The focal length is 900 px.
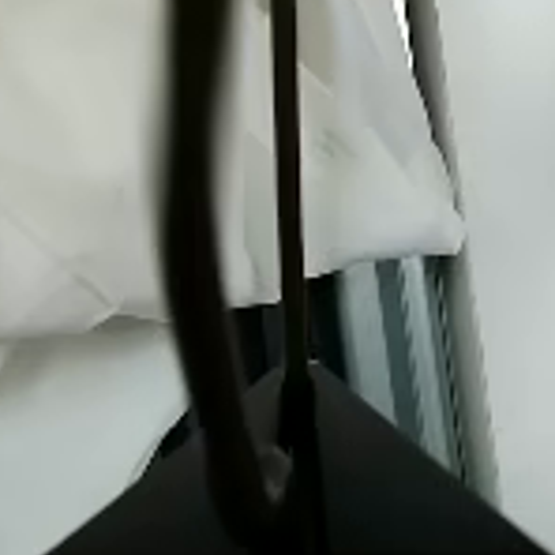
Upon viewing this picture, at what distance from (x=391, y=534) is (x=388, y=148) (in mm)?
178

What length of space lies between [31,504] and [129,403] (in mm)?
36

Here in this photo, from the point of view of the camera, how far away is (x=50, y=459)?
24.0cm

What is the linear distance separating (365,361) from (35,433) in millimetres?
100

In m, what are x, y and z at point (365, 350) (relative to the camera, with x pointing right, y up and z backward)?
(0.027, -0.022, -0.277)

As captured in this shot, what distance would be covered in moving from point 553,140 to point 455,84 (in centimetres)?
4.1

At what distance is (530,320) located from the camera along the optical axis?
0.983 feet

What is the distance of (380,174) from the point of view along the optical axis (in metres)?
0.27

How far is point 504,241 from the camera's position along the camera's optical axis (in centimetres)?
29.8

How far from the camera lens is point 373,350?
0.913 ft

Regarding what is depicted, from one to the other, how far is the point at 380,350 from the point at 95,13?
0.425 ft

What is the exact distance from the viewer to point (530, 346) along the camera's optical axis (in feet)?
0.98

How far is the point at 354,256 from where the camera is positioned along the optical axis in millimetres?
264

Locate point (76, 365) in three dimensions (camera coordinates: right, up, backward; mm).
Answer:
(-54, -24, -245)

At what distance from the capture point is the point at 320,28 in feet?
0.86

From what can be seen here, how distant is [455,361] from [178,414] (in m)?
0.09

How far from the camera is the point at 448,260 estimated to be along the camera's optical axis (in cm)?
29.0

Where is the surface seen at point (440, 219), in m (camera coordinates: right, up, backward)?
(0.050, 0.018, -0.279)
